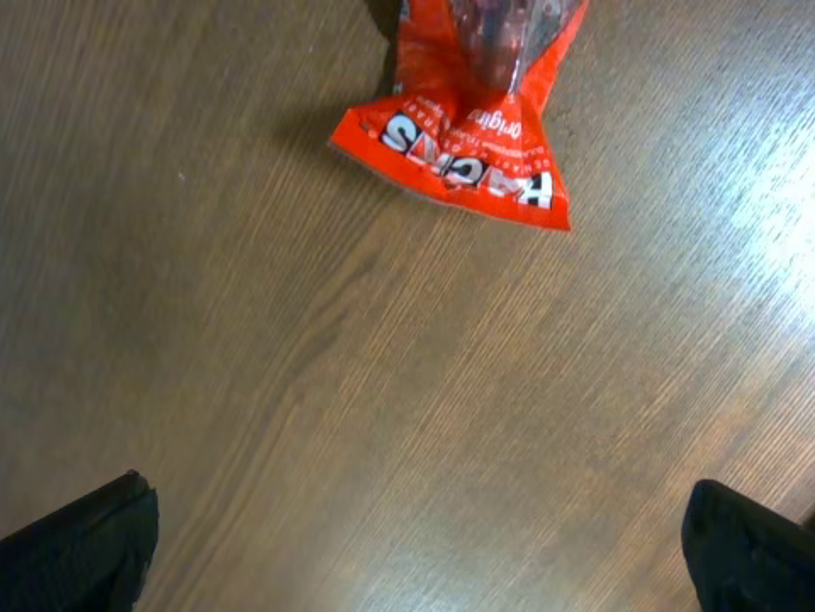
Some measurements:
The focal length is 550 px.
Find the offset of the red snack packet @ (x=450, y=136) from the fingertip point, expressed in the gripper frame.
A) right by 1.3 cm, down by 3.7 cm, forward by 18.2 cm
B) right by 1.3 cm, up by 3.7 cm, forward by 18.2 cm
B) right by 1.3 cm, up by 3.7 cm, forward by 18.2 cm

